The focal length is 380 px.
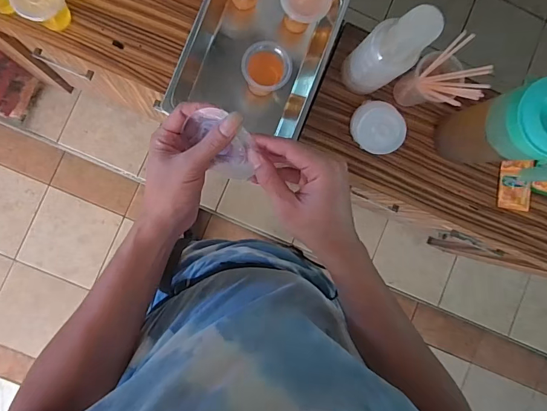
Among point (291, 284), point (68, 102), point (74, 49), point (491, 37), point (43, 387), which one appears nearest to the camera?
point (43, 387)

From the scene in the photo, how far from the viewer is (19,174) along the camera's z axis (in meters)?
1.27

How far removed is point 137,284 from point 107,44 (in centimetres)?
53.3

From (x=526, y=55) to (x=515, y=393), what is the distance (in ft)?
4.26

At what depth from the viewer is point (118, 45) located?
2.273 feet

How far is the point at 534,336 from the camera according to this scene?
152.3 cm

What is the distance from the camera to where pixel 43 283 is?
129.9 centimetres

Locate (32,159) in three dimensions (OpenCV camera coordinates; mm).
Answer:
(-879, -167, 1277)

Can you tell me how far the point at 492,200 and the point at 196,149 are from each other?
711 millimetres

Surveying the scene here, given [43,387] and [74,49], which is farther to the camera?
[74,49]

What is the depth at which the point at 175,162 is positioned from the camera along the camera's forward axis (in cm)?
35.9

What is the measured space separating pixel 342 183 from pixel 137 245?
211 millimetres

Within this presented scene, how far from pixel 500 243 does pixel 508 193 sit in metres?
0.12

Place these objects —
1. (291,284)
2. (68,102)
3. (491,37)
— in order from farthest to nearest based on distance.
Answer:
(491,37) → (68,102) → (291,284)

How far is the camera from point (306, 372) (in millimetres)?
318

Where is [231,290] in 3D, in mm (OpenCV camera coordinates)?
(-47, 91, 410)

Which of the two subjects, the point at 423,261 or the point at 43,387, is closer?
the point at 43,387

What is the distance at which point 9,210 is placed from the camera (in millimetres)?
1269

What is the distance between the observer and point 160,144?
0.38 metres

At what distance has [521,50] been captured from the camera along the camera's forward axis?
146.2 cm

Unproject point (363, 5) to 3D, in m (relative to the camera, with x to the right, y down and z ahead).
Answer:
(0.329, -0.750, 1.401)

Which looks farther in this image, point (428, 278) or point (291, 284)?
point (428, 278)

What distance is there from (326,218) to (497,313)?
1.44 metres
